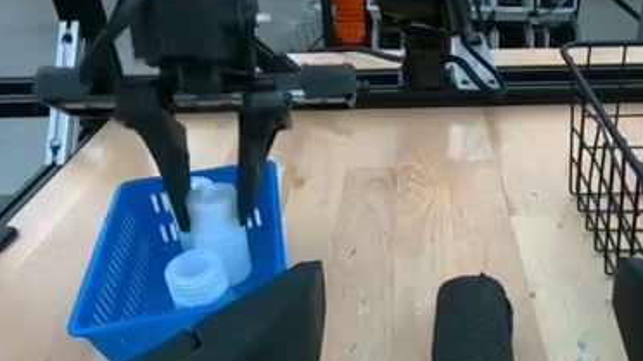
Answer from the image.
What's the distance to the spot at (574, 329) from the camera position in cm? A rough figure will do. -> The spot at (574, 329) sits about 33 centimetres away.
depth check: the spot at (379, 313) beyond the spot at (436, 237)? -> No
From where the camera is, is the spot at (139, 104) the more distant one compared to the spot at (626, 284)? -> Yes
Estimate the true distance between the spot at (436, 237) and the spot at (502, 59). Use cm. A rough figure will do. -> That's roughly 37 centimetres.
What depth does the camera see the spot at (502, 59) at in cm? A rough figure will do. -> The depth is 70 centimetres.
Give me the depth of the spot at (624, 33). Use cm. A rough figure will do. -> Roughly 262 centimetres.
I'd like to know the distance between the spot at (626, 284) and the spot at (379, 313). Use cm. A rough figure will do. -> Best guess: 28 centimetres.
